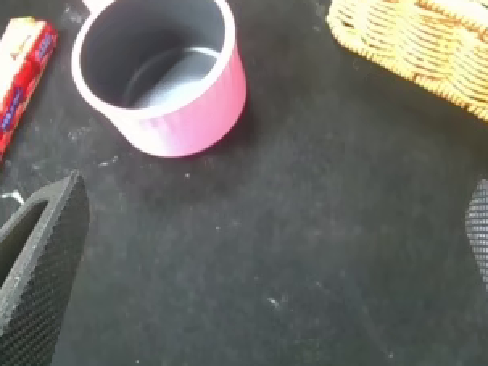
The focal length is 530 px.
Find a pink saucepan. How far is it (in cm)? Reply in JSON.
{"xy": [157, 62], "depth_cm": 32.6}
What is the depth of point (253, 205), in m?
0.285
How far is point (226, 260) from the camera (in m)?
0.278
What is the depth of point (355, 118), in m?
0.289
